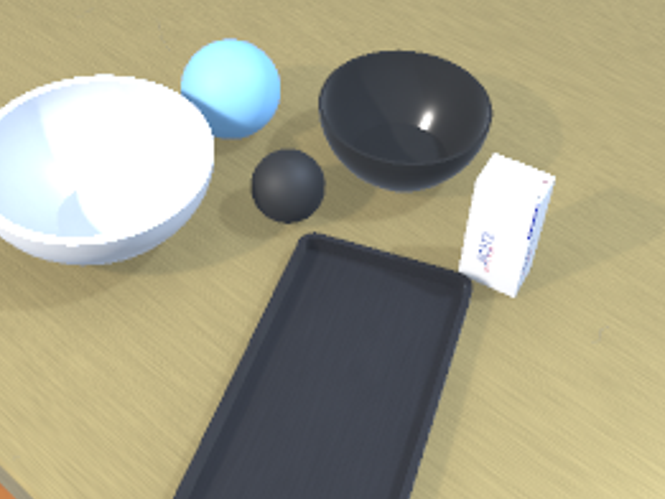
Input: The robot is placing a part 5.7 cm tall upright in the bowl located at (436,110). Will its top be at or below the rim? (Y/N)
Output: N
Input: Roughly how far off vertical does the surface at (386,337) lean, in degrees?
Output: 90
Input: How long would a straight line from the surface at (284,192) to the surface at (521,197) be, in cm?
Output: 12.3
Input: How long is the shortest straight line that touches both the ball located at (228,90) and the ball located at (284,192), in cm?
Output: 2.8
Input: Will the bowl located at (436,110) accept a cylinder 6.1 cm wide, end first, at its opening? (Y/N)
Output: Y
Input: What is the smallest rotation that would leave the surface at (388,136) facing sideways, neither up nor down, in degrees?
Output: 89
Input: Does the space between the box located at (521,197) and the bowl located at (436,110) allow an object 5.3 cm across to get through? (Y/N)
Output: N
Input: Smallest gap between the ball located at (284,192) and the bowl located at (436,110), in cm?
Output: 1.2
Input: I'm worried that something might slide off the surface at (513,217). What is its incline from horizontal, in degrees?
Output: 90
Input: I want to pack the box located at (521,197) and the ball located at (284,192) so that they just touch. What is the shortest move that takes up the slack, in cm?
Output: 7.9
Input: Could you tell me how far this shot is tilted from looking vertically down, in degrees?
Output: 41
